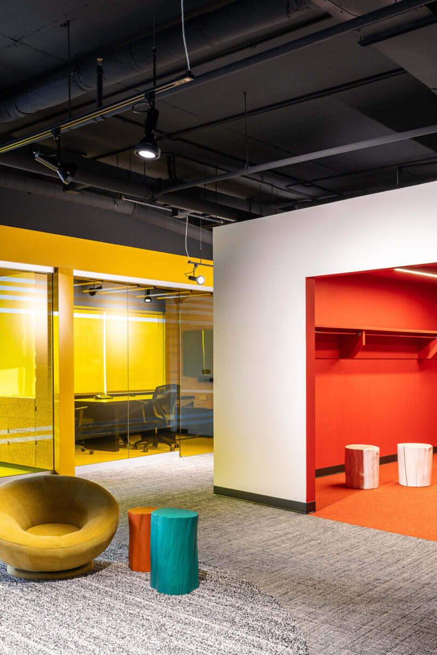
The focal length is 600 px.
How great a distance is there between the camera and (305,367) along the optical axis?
6434 millimetres

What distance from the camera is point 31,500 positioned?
4.79 meters

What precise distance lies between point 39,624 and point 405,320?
300 inches

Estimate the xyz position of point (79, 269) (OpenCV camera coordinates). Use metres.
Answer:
(-1.96, -0.82, 8.50)

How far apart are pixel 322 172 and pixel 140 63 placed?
518 centimetres

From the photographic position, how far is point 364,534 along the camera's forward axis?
18.4 ft

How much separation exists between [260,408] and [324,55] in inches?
149

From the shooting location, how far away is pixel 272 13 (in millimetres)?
4516

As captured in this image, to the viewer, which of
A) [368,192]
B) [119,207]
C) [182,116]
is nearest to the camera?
[182,116]

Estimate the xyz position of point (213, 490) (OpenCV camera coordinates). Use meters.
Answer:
(-0.06, 2.03, 7.47)

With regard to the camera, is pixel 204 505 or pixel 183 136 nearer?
pixel 204 505

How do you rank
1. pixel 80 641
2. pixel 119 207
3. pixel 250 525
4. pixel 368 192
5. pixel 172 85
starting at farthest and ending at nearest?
pixel 368 192 > pixel 119 207 > pixel 250 525 > pixel 172 85 > pixel 80 641

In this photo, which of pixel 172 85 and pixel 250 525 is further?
pixel 250 525

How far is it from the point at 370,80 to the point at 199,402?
6.17 meters

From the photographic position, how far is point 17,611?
3.88 metres

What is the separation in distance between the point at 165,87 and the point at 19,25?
5.86 ft

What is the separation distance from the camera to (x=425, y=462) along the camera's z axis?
7.54m

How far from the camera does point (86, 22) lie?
5410 mm

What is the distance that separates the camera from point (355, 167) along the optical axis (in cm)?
962

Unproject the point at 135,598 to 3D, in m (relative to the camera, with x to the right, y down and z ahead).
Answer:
(-0.57, 1.84, 4.10)

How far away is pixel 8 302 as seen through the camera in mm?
7805

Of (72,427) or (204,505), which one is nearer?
(204,505)

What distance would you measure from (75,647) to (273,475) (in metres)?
3.56
